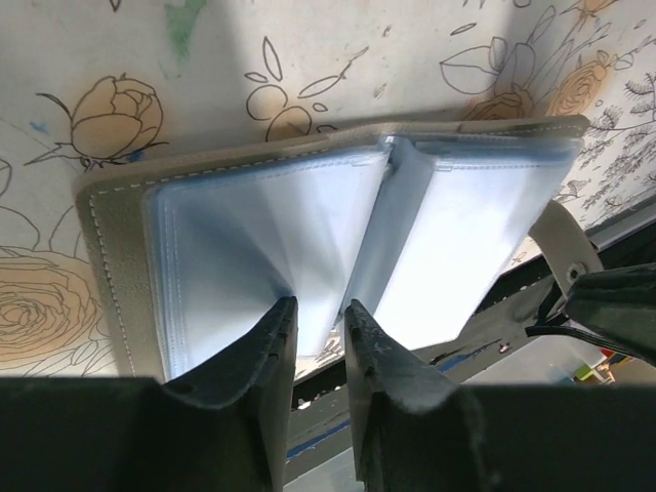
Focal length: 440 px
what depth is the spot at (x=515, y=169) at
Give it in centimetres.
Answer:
Approx. 12.9 centimetres.
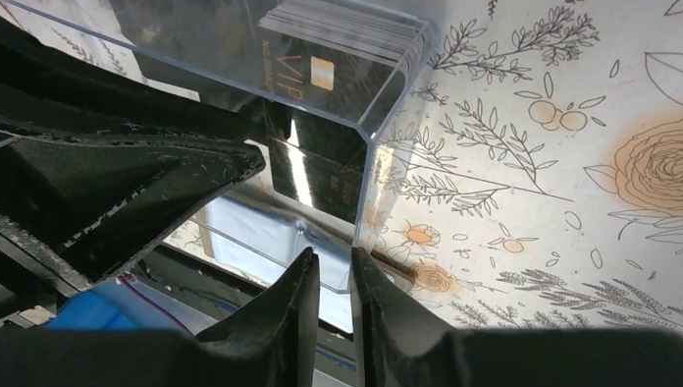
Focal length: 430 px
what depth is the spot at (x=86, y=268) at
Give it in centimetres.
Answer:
Approx. 14.9 centimetres.
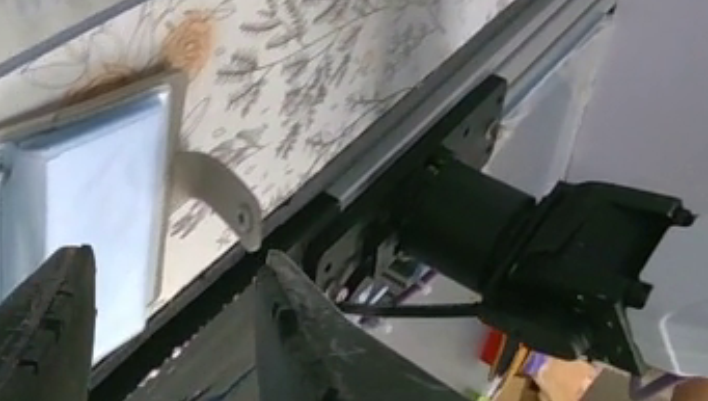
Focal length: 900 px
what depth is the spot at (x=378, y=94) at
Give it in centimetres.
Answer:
Approx. 45.8 centimetres.
